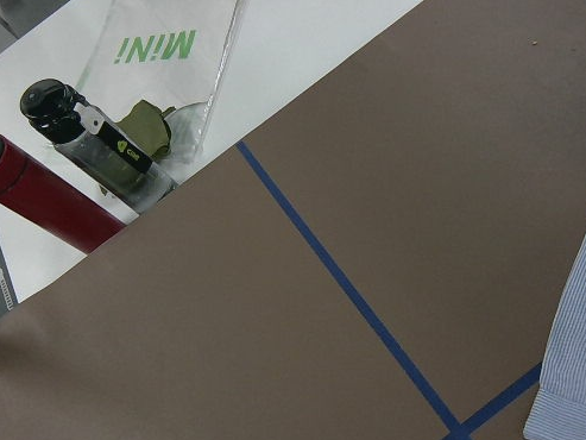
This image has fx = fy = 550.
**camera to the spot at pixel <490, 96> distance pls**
56.4 cm

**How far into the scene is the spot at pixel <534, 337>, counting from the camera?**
44.5 cm

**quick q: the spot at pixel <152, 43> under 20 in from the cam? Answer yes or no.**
no

